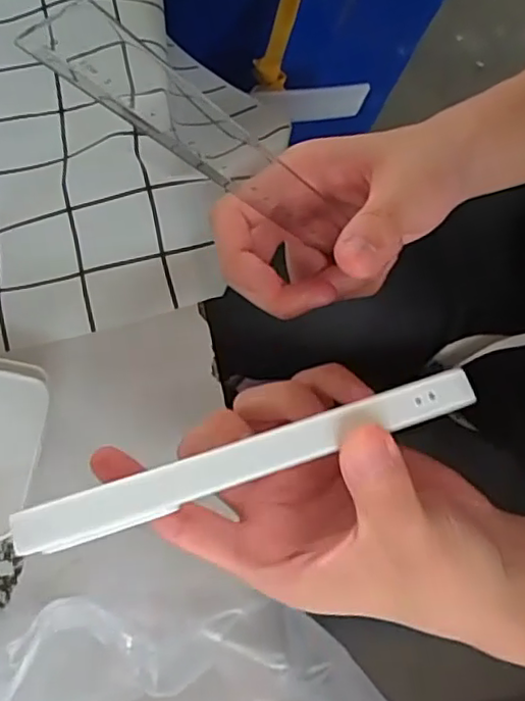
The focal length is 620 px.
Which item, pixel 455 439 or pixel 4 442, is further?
pixel 455 439

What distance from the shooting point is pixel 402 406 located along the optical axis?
0.211 meters

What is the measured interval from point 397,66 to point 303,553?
76.3 centimetres

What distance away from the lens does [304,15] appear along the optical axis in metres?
0.673

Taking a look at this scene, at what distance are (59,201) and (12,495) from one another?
0.160 meters

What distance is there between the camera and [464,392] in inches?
8.61

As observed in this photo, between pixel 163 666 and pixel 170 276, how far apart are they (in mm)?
189

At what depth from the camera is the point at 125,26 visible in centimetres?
37.9

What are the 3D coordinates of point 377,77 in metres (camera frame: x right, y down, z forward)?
(0.158, -0.381, 0.827)

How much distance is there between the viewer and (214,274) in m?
0.349

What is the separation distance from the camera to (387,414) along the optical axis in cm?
20.9

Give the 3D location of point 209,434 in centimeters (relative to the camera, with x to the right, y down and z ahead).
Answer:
(-2.3, 3.2, 25.9)

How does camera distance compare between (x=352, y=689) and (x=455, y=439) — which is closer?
(x=352, y=689)

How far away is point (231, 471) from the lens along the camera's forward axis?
0.192 m

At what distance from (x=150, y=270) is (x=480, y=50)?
1164mm

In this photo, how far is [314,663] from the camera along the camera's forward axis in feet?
0.973

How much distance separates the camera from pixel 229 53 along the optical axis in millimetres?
689

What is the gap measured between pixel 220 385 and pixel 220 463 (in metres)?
0.150

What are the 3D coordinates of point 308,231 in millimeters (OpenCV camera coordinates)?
(21, -57, 287)

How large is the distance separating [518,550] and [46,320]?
248 millimetres
